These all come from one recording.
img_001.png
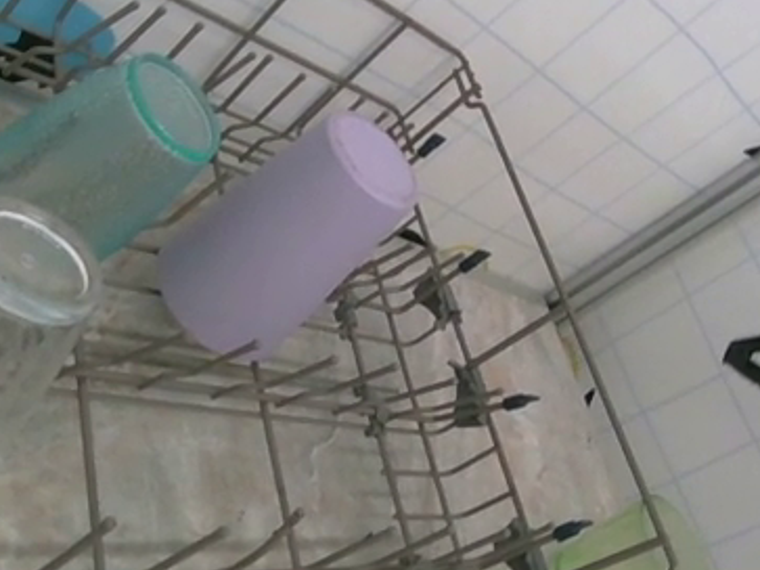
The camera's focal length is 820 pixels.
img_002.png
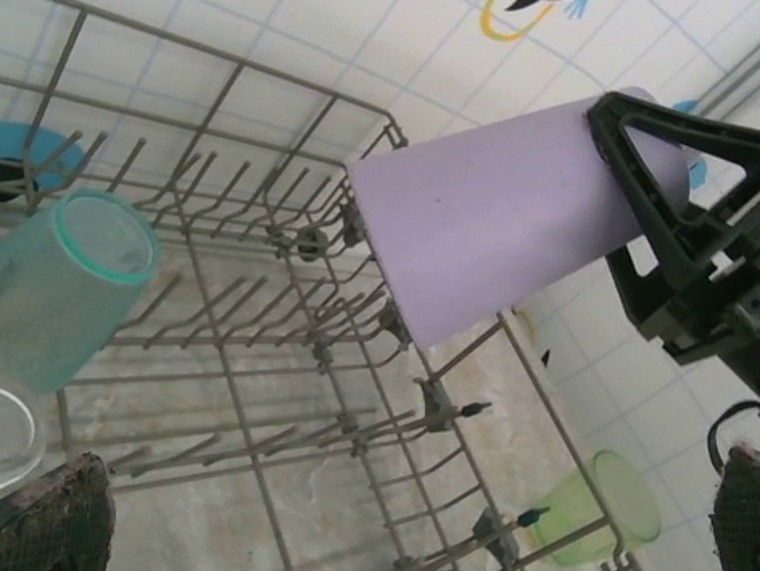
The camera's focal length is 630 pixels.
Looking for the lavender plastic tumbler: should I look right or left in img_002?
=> Right
